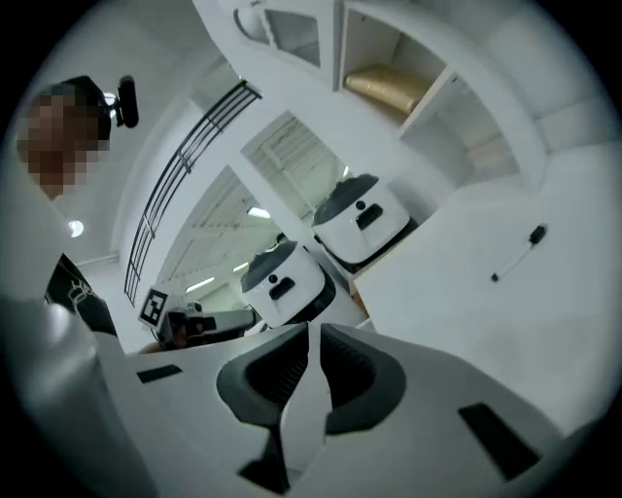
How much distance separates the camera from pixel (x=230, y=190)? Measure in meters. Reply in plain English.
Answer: Relative to the camera, pixel (x=230, y=190) sits at a depth of 2.35 meters.
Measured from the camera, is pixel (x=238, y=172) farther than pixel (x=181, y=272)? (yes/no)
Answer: No
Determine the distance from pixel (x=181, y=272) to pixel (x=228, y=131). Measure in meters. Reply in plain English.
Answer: The estimated distance from pixel (x=228, y=131) to pixel (x=181, y=272) is 3.57 meters.
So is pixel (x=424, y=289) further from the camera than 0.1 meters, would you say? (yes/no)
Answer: Yes
